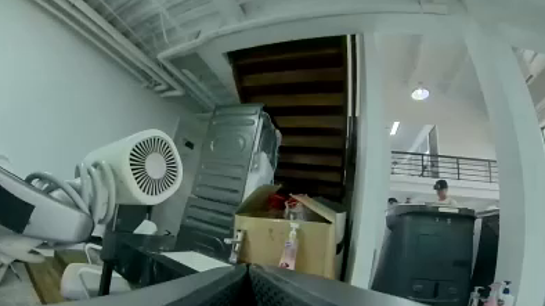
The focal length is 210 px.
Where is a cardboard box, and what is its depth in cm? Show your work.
Position in the image: (266, 236)
Opposite edges: (235, 220), (335, 237)
Apparent size = √((335 - 235)² + (237 - 220)²) = 101 px
True size ≈ 53.0 cm
Depth = focal length · true size / apparent size = 210 · 53.0 / 101 = 110.2 cm
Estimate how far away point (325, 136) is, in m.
2.449
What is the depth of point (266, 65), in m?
2.136
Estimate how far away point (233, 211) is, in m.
1.463
